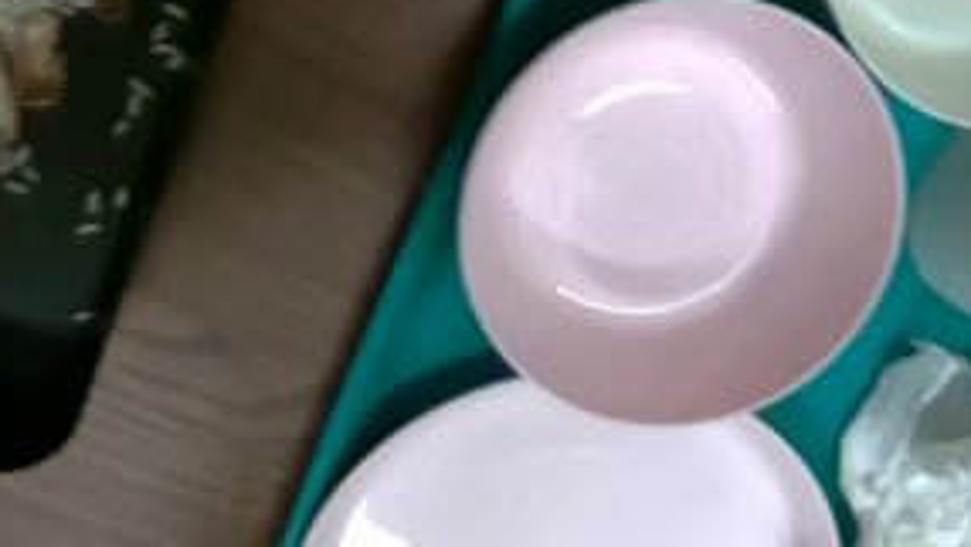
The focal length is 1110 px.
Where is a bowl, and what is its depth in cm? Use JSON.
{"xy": [680, 208], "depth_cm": 33.6}
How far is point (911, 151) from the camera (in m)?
0.341
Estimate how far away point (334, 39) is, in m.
0.312
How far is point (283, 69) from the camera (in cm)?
31.3
